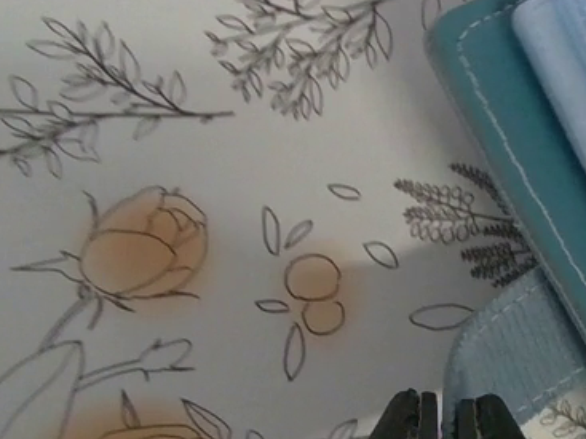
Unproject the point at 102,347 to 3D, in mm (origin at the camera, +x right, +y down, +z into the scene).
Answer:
(-28, 19, 113)

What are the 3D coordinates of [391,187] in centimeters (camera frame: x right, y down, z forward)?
(1.7, -0.5, 11.6)

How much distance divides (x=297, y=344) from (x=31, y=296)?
4.0 centimetres

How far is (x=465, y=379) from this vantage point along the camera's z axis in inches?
4.33

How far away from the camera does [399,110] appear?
11.5 centimetres

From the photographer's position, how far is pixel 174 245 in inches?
4.47

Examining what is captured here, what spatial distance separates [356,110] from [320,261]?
1.00 inches

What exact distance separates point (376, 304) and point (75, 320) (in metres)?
0.05

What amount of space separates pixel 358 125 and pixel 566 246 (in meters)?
0.04

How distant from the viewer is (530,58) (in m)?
0.10

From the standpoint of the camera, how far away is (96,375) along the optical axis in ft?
0.37

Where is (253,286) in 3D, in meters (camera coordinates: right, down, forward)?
(-0.006, 0.011, 0.114)

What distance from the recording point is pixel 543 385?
0.361 ft

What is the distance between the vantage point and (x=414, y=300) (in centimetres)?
11.6

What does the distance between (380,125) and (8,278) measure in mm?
61

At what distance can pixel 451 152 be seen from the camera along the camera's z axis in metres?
0.12

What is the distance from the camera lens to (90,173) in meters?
0.11

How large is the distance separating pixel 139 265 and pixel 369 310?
0.04 m
